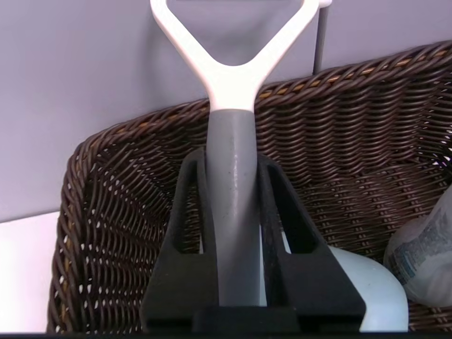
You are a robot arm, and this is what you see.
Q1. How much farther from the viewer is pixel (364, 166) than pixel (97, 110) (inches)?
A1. 2.5 in

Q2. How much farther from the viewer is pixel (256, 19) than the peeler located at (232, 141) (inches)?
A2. 1.3 in

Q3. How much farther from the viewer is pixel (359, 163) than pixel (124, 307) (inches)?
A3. 2.8 in

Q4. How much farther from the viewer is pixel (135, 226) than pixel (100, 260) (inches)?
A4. 1.8 in

